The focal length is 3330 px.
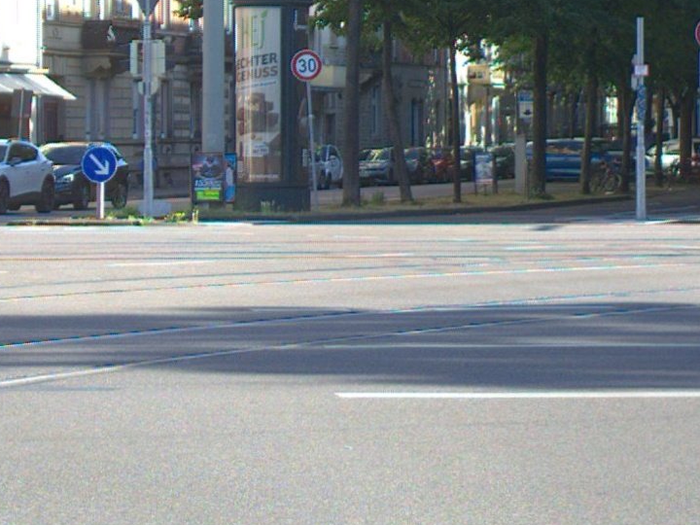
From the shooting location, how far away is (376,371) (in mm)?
18528

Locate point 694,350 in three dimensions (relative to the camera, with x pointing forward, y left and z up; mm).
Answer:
(20114, -2065, -524)

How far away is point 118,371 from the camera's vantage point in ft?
59.9

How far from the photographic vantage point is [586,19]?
79323 millimetres

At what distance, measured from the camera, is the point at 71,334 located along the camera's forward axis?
21130 millimetres

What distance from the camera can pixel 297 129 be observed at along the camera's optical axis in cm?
6495

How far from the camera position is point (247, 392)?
56.4 ft

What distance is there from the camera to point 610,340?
2094 cm

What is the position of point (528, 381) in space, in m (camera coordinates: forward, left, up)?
(18.00, -0.96, -0.64)

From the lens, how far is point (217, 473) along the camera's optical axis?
44.0ft

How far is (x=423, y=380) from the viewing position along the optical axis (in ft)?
59.6

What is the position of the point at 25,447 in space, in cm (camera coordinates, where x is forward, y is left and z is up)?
(1434, 140, -79)
